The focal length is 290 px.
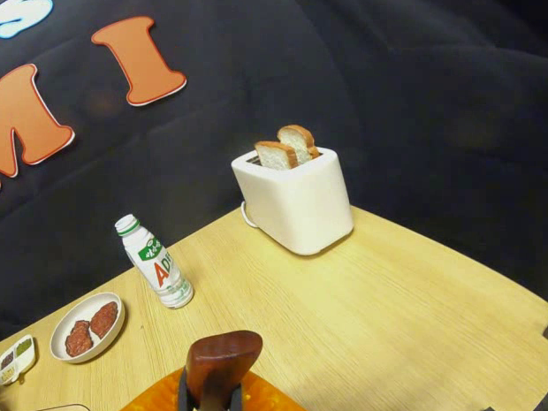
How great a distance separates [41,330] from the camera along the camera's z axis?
0.447 metres

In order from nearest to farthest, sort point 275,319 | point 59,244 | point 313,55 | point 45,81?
point 275,319 → point 45,81 → point 59,244 → point 313,55

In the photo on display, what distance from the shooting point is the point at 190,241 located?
0.614m

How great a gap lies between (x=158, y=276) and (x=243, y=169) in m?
0.224

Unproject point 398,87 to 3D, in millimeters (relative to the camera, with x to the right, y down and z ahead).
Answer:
(346, -359, 637)

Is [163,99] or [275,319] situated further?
[163,99]

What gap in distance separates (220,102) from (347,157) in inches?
16.24

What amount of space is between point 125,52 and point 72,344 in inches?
28.19

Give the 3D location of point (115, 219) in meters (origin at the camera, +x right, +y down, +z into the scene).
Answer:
(-0.371, 0.030, 0.591)

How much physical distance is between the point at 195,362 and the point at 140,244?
1.029 feet

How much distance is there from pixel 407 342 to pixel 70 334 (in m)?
0.565

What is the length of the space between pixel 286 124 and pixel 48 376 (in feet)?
2.806

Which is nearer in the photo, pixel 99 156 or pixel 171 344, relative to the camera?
pixel 171 344

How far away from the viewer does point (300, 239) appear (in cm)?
38.5

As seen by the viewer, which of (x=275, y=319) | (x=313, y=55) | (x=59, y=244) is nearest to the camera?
(x=275, y=319)

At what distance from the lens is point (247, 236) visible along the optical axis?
0.553 meters

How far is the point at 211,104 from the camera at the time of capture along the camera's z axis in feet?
2.059

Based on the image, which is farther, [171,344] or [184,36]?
[184,36]

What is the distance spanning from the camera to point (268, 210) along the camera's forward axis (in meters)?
0.426

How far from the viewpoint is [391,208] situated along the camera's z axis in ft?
2.791

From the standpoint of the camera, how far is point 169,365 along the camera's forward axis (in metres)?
0.296

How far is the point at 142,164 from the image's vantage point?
588 mm

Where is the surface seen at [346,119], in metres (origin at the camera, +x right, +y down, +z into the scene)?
(0.229, -0.292, 0.800)
